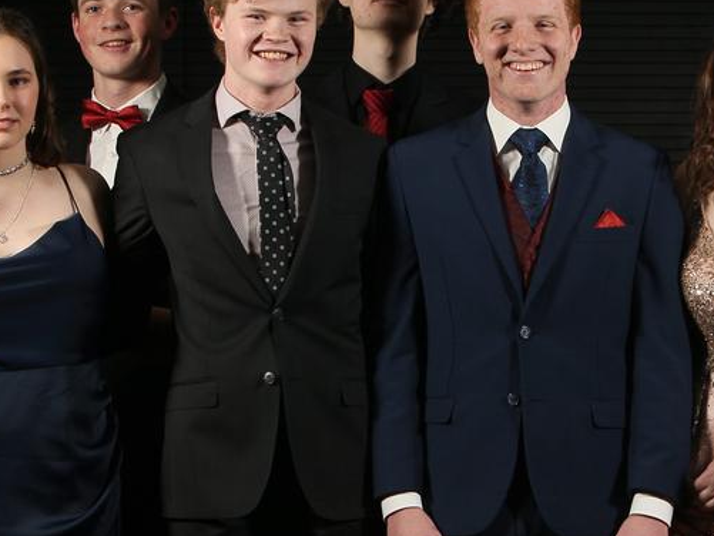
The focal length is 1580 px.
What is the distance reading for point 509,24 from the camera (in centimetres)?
270

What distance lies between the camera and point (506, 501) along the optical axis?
2.61 m

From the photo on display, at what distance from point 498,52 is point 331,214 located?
40 centimetres

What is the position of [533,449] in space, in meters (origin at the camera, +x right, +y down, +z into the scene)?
(0.29, 0.30, 2.60)

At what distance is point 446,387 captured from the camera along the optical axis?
2662 millimetres

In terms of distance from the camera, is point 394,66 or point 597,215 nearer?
point 597,215

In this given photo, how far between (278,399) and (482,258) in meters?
0.43

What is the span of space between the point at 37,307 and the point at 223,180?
1.28 feet

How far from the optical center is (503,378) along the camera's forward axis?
2628 mm

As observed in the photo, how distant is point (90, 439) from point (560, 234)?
90cm

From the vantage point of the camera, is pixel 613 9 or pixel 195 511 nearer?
pixel 195 511

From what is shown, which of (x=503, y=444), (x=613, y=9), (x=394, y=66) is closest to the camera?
(x=503, y=444)

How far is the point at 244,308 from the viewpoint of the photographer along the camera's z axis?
277 cm

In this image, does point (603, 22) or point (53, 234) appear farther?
point (603, 22)

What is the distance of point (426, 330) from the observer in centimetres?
273

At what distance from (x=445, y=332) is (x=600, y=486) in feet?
1.21

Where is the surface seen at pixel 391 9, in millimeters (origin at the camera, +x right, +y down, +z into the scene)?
(77, -571, 3535)

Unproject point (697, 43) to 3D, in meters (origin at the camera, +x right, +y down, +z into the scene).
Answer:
(1.25, -0.82, 5.76)

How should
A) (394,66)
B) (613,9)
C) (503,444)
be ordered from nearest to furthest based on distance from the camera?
(503,444) < (394,66) < (613,9)

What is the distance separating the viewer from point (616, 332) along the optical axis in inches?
104

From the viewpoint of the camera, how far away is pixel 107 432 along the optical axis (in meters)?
2.87

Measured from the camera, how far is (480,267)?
2.66 meters

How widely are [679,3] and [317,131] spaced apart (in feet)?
10.7
